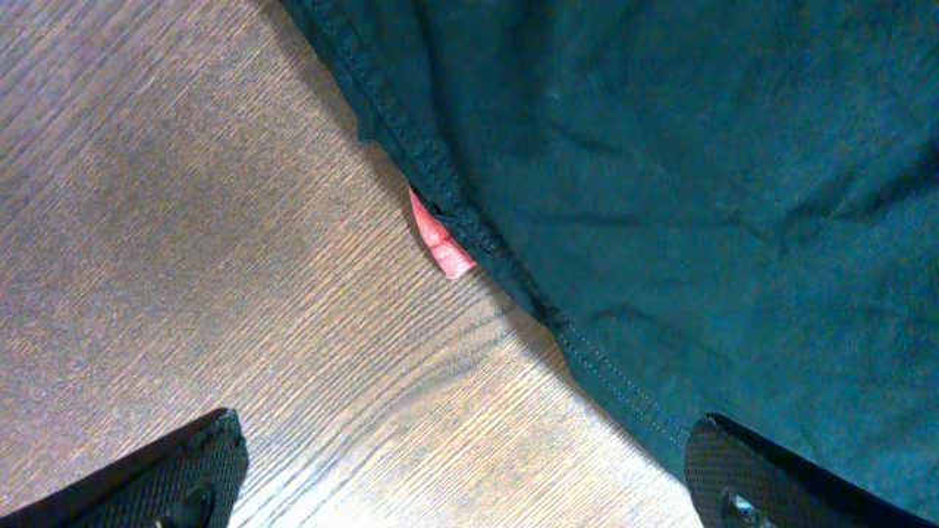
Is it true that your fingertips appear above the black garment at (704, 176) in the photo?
No.
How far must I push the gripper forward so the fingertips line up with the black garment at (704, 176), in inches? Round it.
5 inches.
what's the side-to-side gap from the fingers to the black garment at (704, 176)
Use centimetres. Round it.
Right by 10 centimetres.
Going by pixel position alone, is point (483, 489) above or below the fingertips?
Below.
